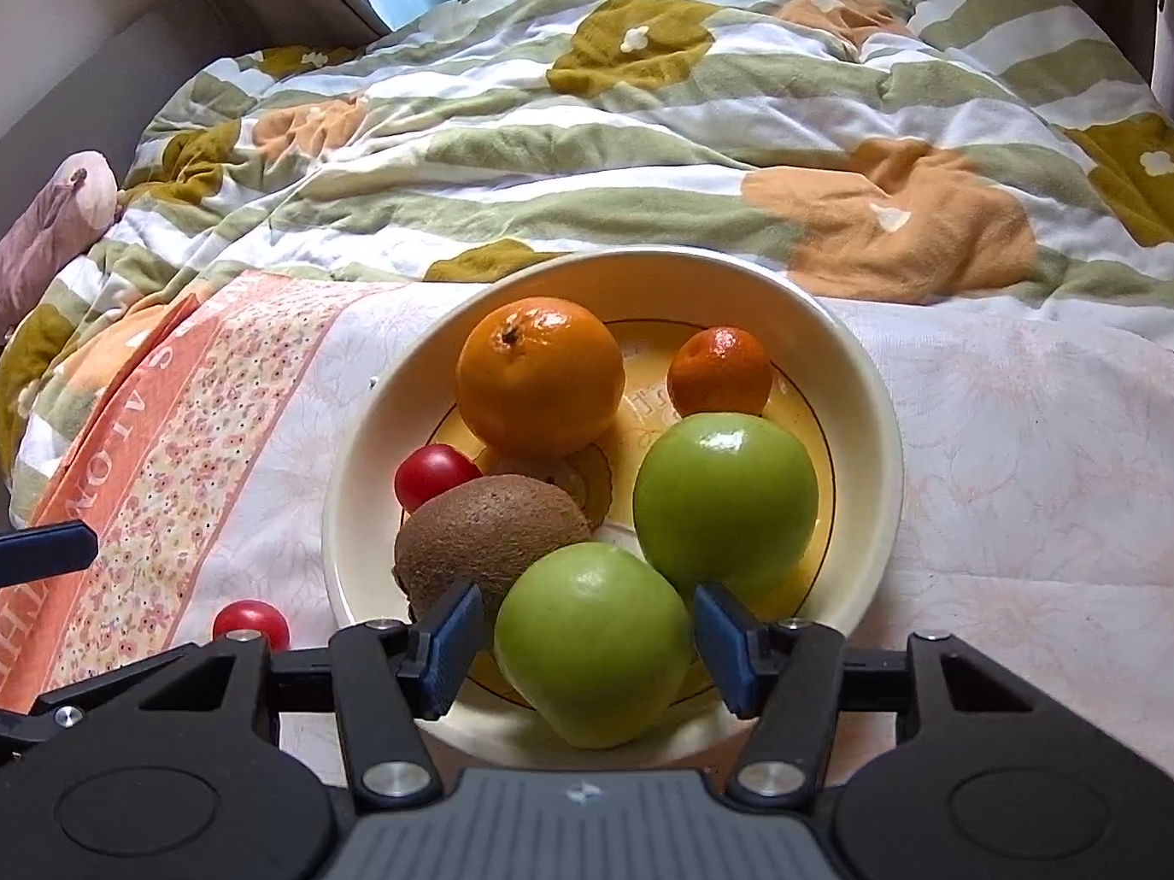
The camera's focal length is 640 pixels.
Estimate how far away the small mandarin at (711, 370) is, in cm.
22.3
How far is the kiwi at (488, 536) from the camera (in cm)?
20.2
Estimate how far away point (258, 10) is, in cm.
118.7
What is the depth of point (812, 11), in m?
0.754
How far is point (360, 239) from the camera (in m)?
0.773
